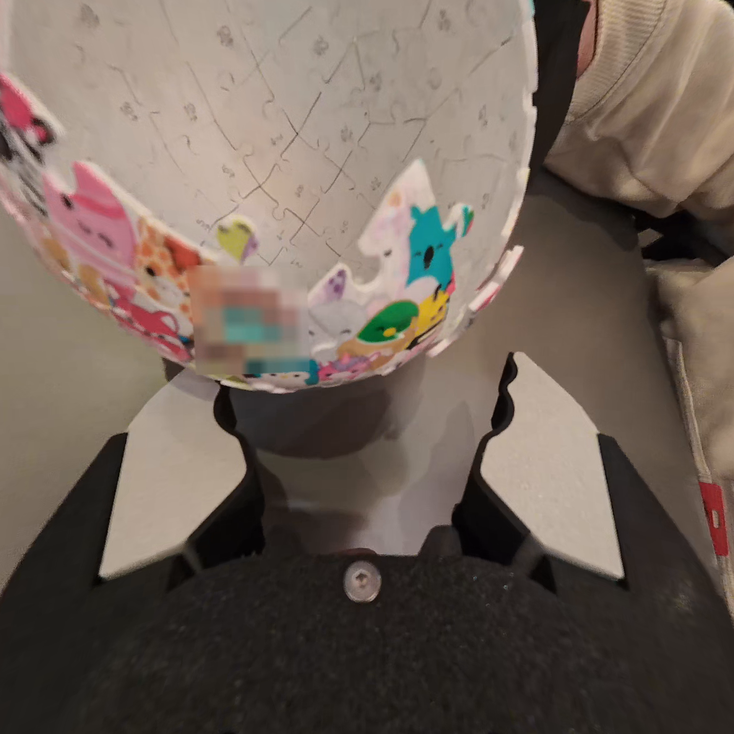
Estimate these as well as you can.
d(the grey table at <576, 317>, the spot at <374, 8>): 24.3 cm.
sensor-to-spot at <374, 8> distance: 8.3 cm.
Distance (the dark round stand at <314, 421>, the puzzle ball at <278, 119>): 11.8 cm.
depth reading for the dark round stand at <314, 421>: 14.8 cm.
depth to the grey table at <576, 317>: 24.9 cm.
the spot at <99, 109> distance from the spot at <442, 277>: 8.9 cm.
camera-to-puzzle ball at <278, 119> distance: 10.4 cm.
